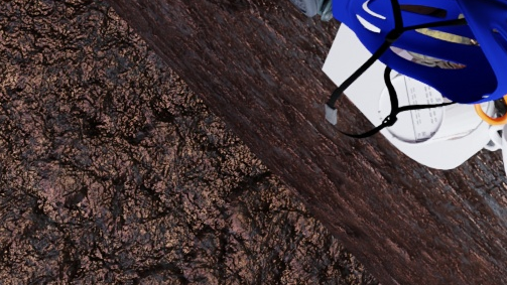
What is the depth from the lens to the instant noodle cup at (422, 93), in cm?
114.1
